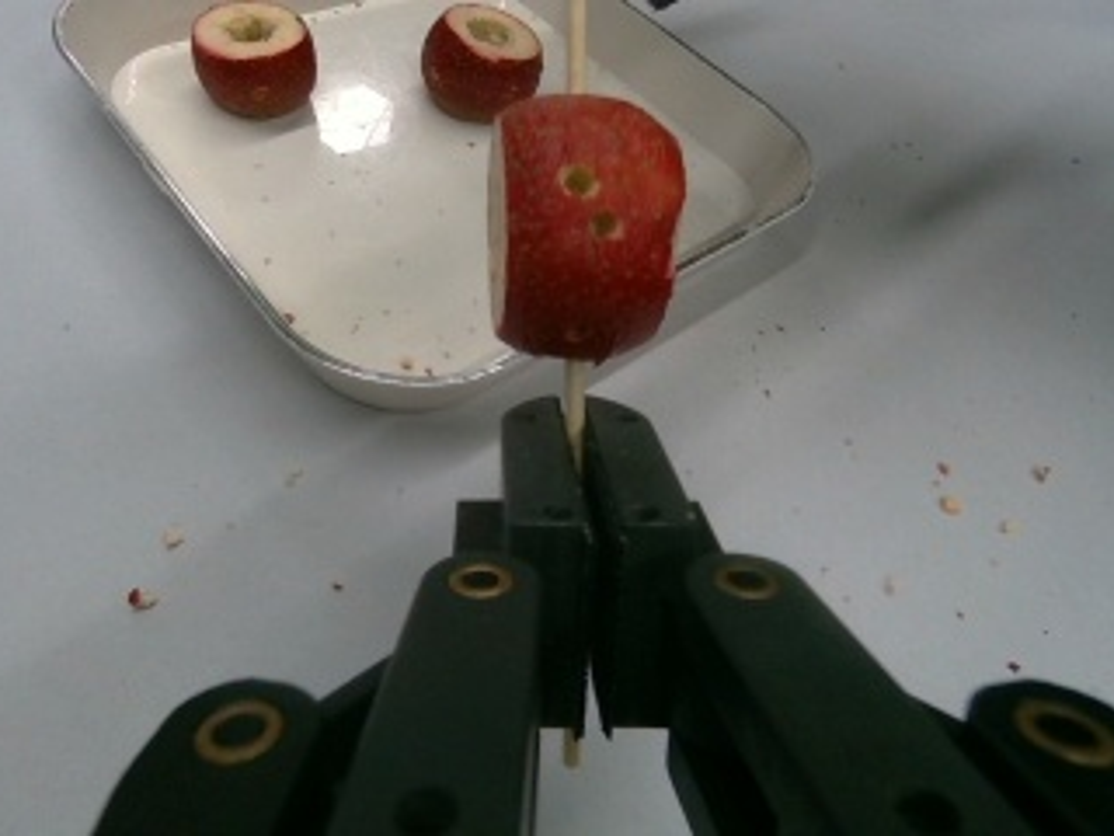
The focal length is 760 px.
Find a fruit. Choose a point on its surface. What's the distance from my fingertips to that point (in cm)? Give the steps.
Where the fingertips would meet: at (555, 468), depth ~ 11.4 cm
Fruit: at (259, 85), depth ~ 17.7 cm
Forward = object depth - fingertip depth = 17.7 - 11.4 = 6.3 cm
Right of the fingertips ~ -6.4 cm
Down from the fingertips ~ -8.6 cm
Distance = sqrt(forward**2 + right**2 + down**2) = sqrt(6.3**2 + (-6.4)**2 + (-8.6)**2) = 12.4 cm
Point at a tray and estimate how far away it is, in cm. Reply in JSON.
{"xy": [328, 196], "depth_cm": 17.8}
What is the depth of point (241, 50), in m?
0.174
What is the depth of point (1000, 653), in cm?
14.2
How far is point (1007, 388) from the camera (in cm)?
18.5
